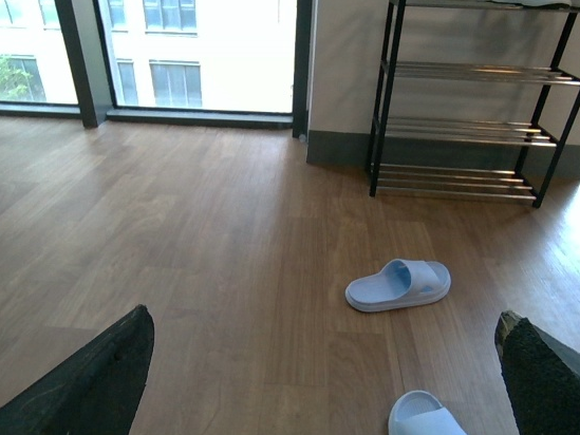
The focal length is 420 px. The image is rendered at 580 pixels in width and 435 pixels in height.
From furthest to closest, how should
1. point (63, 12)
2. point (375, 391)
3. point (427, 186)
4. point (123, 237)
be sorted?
point (63, 12) > point (427, 186) > point (123, 237) > point (375, 391)

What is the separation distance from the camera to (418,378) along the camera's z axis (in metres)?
0.690

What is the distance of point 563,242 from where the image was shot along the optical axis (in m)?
1.041

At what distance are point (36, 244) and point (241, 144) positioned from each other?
79.0 centimetres

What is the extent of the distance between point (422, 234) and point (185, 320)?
609mm

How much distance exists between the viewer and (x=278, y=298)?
2.774 ft

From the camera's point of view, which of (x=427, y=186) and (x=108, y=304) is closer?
(x=108, y=304)

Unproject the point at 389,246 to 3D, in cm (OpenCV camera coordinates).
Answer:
(23.7, 7.0, 101.0)

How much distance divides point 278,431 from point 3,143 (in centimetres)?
152.6

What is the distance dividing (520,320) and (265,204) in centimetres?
109.3

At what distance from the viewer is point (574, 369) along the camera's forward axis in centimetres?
7.6

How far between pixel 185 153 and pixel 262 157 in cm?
27.6

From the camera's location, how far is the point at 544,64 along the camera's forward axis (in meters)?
1.237

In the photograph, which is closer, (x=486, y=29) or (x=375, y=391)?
(x=375, y=391)

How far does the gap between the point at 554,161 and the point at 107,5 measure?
70.59 inches

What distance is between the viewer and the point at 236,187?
1.266 m

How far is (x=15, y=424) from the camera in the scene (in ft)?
0.199

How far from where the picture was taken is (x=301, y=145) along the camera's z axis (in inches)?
61.83

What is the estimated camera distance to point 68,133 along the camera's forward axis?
164.6cm

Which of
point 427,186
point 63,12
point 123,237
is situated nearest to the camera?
point 123,237

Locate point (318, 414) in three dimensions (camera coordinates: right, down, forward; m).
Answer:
(0.043, 0.300, 0.631)

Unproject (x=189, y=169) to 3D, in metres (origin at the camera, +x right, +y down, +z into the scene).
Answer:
(-0.327, -0.156, 1.374)

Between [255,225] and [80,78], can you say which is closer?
[255,225]
